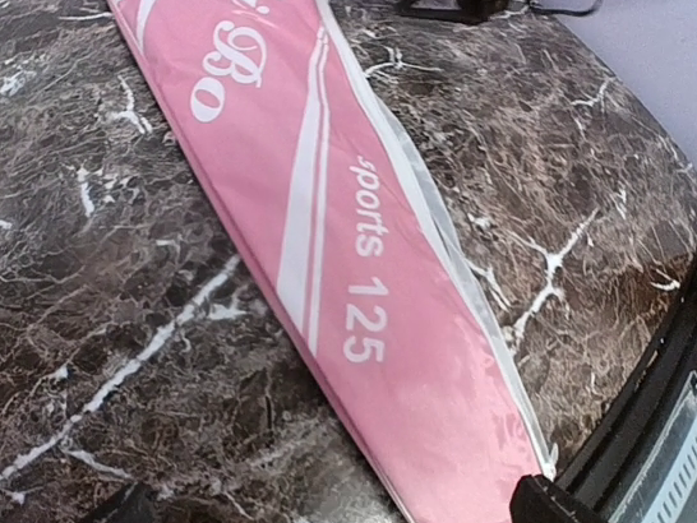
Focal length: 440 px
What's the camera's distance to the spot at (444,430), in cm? About 20.6 centimetres from the camera.
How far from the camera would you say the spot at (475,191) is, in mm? 321 millimetres, roughly.
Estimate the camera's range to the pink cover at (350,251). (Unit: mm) The depth is 225 millimetres.
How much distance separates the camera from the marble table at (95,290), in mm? It's roughly 213 millimetres from the lens.
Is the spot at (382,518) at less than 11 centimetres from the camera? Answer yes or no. No.
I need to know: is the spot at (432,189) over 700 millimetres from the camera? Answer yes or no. No.
